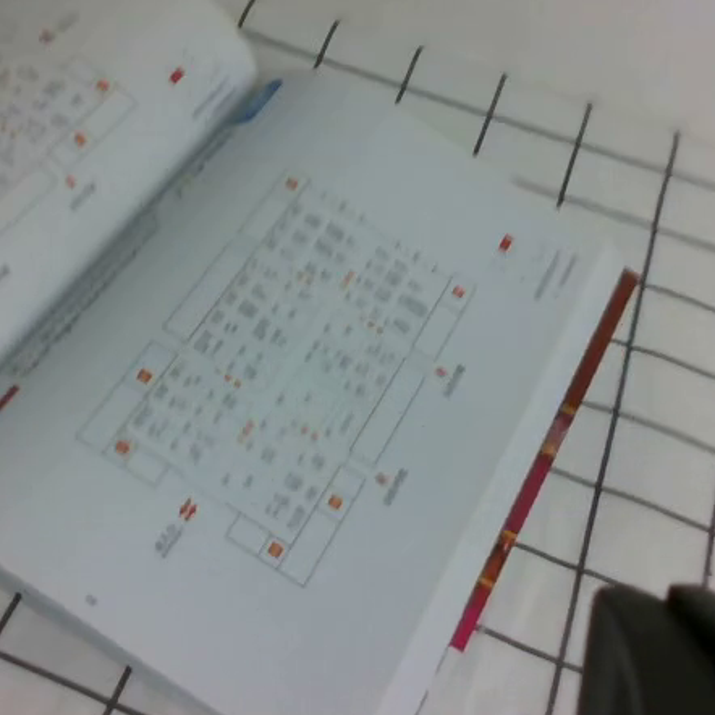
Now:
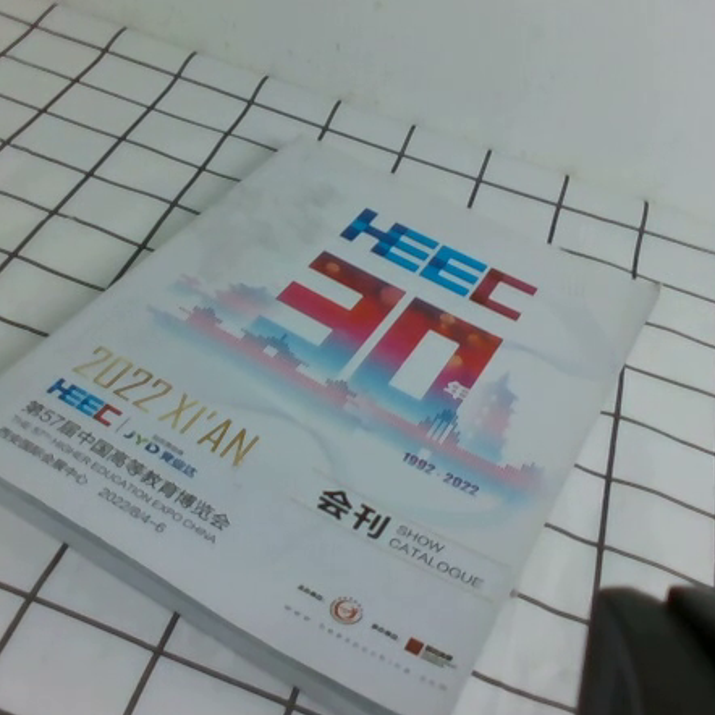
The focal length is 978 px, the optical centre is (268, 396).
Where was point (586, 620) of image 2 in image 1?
[554, 655]
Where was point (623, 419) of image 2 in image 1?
[622, 415]
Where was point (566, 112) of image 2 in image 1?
[590, 38]
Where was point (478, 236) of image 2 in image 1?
[480, 194]
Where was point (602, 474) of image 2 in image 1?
[592, 483]
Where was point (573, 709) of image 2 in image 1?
out of view
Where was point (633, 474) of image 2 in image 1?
[624, 483]
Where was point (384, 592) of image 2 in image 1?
[341, 641]
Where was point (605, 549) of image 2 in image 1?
[584, 573]
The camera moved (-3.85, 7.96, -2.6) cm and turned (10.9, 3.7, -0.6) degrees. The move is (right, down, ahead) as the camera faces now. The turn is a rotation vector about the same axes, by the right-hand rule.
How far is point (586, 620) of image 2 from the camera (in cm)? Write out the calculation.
In image 1: (554, 655)
Lens distortion: small
Without the rotation = (554, 655) rotated by (-10.9, -3.7, 0.6) degrees = (501, 864)
Disparity in y = 864 - 620 = 244 px
Pixels from centre = 864 - 396 = 468 px
Depth = (focal length × move down - pixels from centre × move ahead) / disparity = (978 × 7.96 - 468 × (-2.6)) / 244 = (7784.88 - (-1216.8)) / 244 = 9001.68 / 244 = 36.9 cm
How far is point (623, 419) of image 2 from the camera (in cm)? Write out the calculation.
In image 1: (622, 415)
Lens distortion: small
Without the rotation = (622, 415) rotated by (-10.9, -3.7, 0.6) degrees = (558, 605)
Disparity in y = 605 - 419 = 186 px
Pixels from centre = 605 - 396 = 209 px
Depth = (focal length × move down - pixels from centre × move ahead) / disparity = (978 × 7.96 - 209 × (-2.6)) / 186 = (7784.88 - (-543.4)) / 186 = 8328.28 / 186 = 44.8 cm
